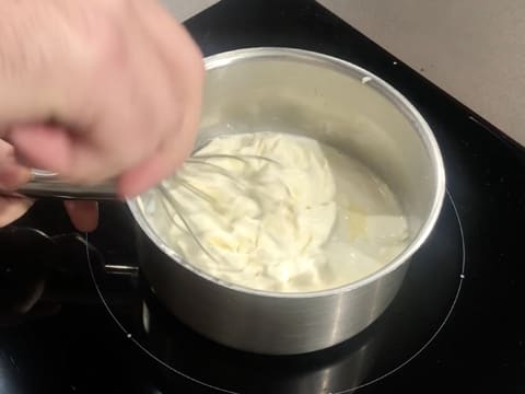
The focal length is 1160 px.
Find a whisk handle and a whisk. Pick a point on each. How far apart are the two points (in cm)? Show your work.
Whisk handle: at (62, 188), depth ≈ 64.3 cm
Whisk: at (166, 199), depth ≈ 69.4 cm
Difference in the image plane ≈ 5.4 cm
Depth difference = 69.4 - 64.3 = 5.1 cm
Straight-line distance = sqrt(difference in the image plane^2 + depth difference^2) = sqrt(5.4^2 + 5.1^2) = 7.4 cm
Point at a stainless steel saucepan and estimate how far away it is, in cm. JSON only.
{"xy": [334, 124], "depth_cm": 78.3}
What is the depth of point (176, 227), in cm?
70.2
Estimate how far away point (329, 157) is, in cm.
78.7
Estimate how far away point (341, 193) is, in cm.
75.8
